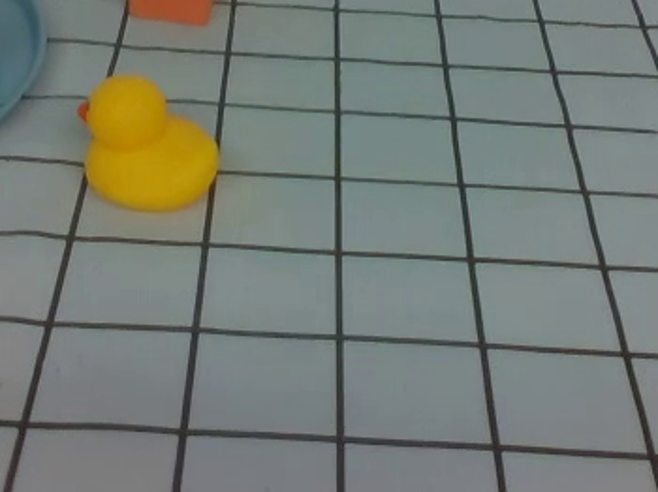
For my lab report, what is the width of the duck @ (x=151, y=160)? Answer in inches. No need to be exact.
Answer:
About 2 inches across.
